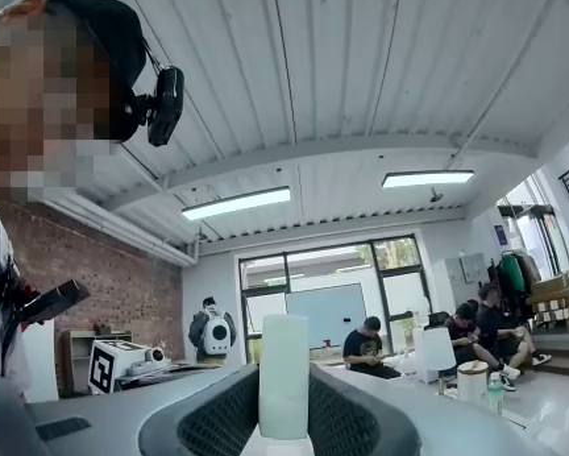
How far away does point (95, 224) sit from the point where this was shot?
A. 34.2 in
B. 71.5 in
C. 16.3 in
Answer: B
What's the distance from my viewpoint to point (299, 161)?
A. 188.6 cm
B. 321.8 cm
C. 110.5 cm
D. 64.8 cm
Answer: A
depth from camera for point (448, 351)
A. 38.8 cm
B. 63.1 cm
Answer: B
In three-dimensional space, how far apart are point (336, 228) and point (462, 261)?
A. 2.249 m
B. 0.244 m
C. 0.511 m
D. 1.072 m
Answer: A
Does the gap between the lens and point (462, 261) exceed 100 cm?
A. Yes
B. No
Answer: A
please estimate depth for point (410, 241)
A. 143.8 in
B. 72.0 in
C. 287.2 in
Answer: A
